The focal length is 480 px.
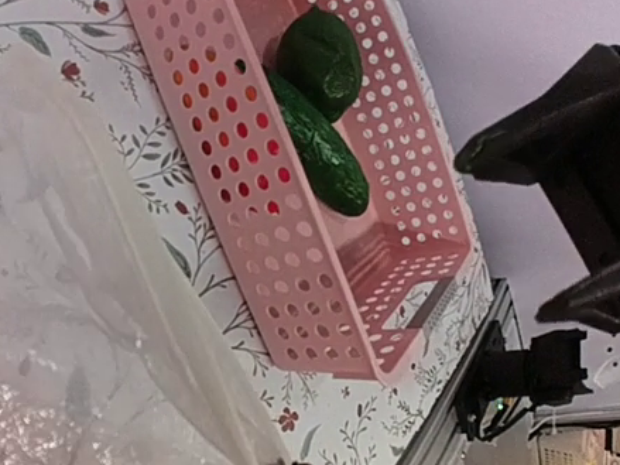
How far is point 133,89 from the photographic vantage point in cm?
26.2

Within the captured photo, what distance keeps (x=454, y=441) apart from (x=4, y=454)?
1.552 ft

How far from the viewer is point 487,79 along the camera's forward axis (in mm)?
664

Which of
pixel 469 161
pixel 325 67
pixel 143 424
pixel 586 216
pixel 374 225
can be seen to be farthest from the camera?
pixel 374 225

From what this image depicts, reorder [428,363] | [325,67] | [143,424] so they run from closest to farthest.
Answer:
[143,424], [325,67], [428,363]

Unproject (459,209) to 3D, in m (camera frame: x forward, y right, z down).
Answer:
(0.406, 0.130, -0.020)

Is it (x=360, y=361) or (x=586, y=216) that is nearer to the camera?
(x=586, y=216)

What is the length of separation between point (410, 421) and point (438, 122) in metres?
0.417

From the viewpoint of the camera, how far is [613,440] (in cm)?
124.4

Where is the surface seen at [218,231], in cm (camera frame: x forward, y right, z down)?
(28.5, -5.5, -0.1)

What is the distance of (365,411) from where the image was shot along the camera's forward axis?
379 mm

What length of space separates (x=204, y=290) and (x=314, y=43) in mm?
191

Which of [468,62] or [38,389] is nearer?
[38,389]

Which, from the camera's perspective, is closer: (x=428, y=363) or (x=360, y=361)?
(x=360, y=361)

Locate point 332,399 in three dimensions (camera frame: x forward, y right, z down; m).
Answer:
(0.349, 0.018, 0.126)

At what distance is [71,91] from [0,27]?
0.176 ft

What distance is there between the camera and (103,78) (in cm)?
24.6

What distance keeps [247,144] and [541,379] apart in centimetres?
46.3

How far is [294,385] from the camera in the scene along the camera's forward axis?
0.320 meters

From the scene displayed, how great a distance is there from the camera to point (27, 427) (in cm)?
17.7

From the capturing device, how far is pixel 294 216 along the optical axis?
0.805 feet

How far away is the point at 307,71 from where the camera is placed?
1.103ft

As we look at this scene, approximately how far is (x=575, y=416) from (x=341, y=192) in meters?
0.699
